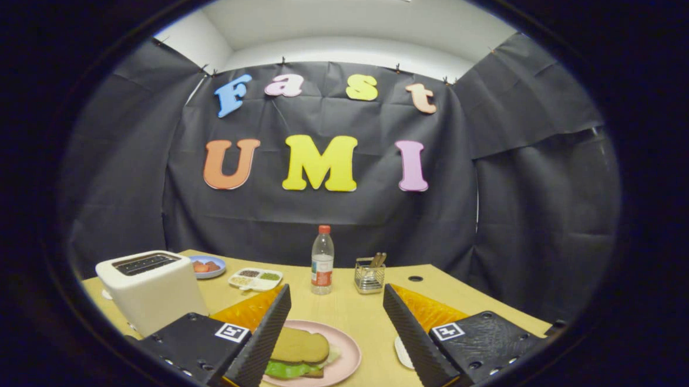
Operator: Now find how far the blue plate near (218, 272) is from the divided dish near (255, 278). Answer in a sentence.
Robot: The straight-line distance between the divided dish near (255, 278) and the blue plate near (218, 272) is 138 mm.
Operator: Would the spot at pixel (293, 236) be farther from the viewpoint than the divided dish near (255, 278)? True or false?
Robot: True.
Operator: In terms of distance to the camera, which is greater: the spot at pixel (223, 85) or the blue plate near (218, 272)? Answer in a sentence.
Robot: Looking at the spot at pixel (223, 85) and the blue plate near (218, 272), the one further back is the spot at pixel (223, 85).
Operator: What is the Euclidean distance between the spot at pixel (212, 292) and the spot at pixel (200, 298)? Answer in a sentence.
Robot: distance from the spot at pixel (212, 292) to the spot at pixel (200, 298) is roughly 165 mm
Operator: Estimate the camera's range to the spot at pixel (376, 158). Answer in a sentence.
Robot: Measured from the camera, the spot at pixel (376, 158) is 934 mm away.
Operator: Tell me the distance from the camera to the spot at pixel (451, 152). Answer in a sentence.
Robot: In camera coordinates, the spot at pixel (451, 152) has a depth of 938 mm.
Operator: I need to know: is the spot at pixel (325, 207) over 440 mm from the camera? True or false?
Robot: True.
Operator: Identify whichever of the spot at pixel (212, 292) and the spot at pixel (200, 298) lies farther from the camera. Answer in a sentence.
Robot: Ranking the spot at pixel (212, 292) and the spot at pixel (200, 298) by depth, the farther comes out as the spot at pixel (212, 292).
